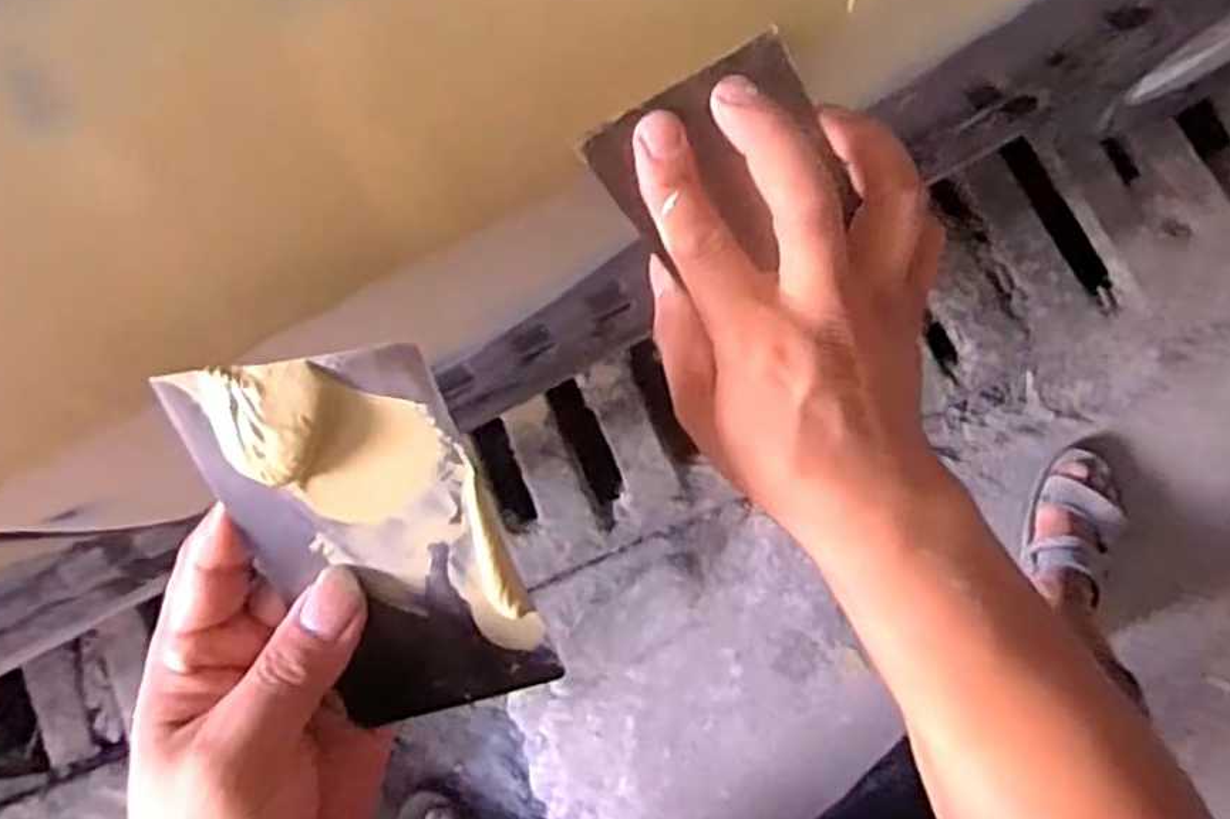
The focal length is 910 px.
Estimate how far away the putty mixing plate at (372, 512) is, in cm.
26.9
